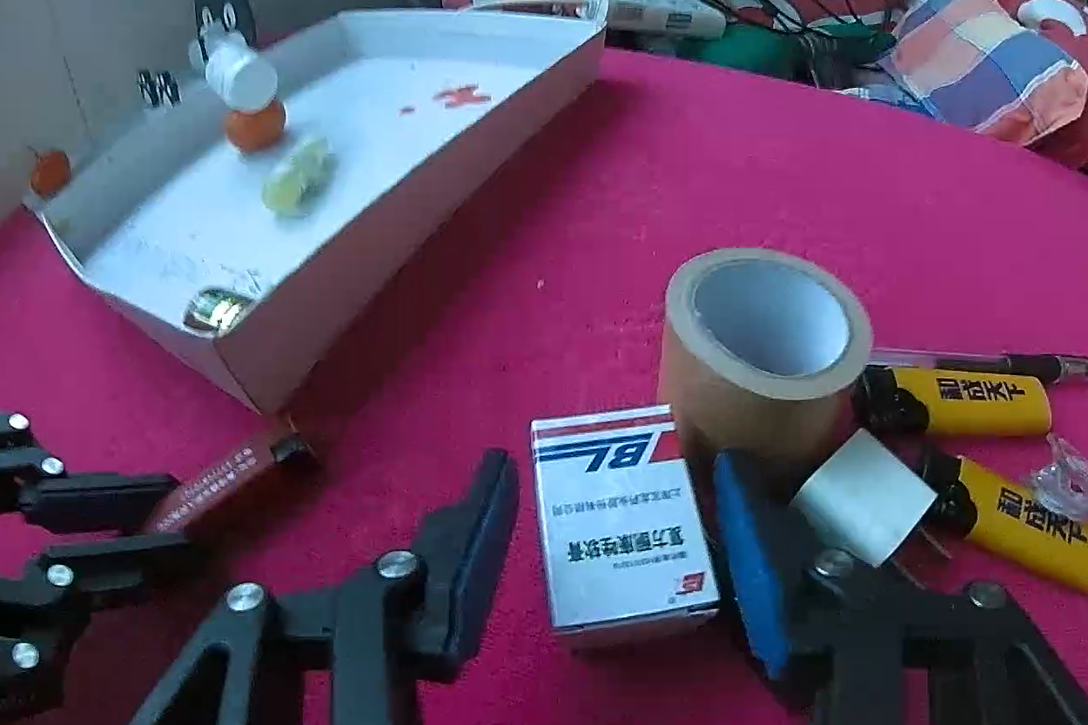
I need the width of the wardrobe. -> Not in frame
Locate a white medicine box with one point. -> x=621, y=517
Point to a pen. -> x=1021, y=365
